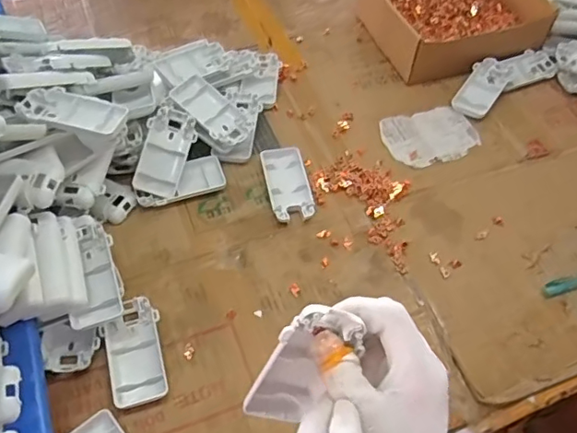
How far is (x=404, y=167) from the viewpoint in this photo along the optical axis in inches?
24.39

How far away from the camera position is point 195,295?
0.52 meters

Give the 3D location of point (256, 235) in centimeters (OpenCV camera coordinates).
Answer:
(-3.3, 2.0, 55.8)

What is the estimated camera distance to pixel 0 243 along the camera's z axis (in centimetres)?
41.8

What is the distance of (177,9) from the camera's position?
0.76 metres

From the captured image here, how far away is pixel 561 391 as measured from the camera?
49.2 centimetres

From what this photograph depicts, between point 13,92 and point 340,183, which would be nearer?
point 13,92

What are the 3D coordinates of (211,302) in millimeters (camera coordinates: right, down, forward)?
(-74, 83, 517)

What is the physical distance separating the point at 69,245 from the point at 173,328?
119mm

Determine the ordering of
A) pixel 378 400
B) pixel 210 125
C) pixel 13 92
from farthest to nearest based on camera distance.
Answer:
pixel 210 125
pixel 13 92
pixel 378 400

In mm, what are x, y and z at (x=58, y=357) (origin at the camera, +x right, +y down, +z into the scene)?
(-203, 125, 475)

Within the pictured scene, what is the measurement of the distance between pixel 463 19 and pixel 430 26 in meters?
0.05

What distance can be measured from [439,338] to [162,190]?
1.031ft

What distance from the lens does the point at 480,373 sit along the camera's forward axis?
48.9 cm

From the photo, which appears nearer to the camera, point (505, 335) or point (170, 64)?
point (505, 335)

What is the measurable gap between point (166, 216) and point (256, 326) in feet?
0.50

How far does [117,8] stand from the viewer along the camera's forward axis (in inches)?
29.81

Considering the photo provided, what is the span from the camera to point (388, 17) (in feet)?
2.24

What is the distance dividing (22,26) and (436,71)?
497 millimetres

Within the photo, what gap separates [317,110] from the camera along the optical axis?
2.163ft

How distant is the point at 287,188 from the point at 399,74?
0.24 meters

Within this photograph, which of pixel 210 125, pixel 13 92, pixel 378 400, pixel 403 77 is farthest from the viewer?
pixel 403 77

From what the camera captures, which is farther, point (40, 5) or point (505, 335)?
point (40, 5)
